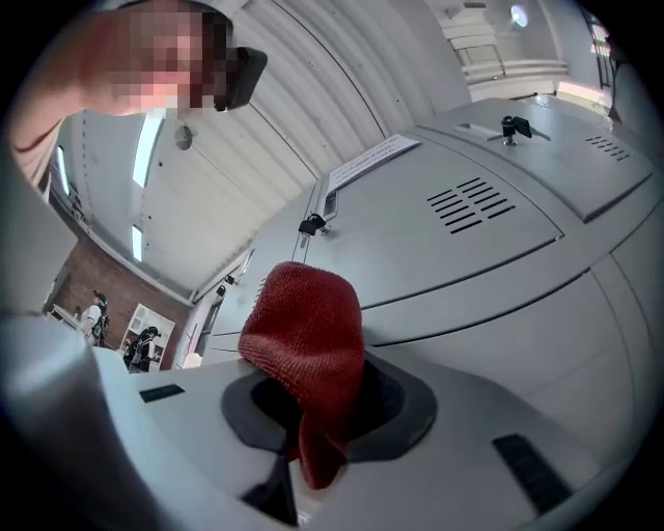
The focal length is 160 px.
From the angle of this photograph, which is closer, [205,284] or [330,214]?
[330,214]

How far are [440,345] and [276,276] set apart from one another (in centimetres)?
10.7

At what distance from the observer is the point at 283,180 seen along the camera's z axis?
4.729ft

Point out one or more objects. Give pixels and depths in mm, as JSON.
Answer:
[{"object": "cloth", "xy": [308, 338], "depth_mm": 71}]

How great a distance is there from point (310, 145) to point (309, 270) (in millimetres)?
1548

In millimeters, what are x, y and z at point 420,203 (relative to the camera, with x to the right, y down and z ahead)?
(96, -68, 153)

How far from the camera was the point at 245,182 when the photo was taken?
4.644ft

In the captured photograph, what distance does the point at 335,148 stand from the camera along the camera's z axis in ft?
3.971

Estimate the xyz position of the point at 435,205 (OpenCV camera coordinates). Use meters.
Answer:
(0.105, -0.061, 0.139)

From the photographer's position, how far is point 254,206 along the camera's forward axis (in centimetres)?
165.1

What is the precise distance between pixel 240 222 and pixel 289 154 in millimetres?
1084

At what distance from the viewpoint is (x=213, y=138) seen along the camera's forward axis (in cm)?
101.5

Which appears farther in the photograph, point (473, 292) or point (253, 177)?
point (253, 177)

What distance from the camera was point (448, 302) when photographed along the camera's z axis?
9.0 centimetres

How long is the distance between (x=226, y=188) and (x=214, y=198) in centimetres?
24.7

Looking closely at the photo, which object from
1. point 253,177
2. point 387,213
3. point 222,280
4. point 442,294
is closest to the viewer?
point 442,294

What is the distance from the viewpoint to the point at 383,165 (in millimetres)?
259

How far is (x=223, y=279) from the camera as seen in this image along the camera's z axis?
2.395 meters
